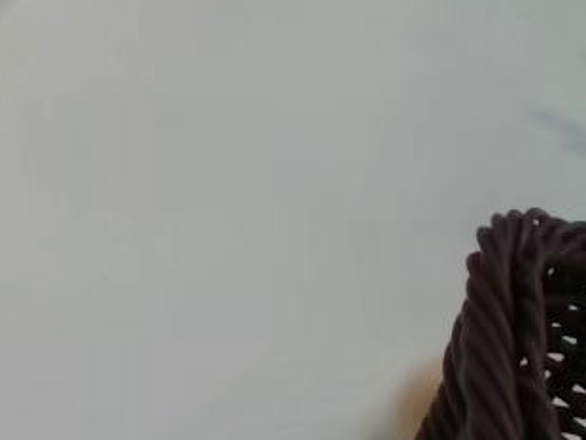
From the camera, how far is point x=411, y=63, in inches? 26.4in
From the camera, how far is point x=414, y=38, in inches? 27.2in
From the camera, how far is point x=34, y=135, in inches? 24.0in
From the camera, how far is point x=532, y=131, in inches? 24.7in
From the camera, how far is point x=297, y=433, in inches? 18.4in
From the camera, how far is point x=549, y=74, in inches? 26.2in
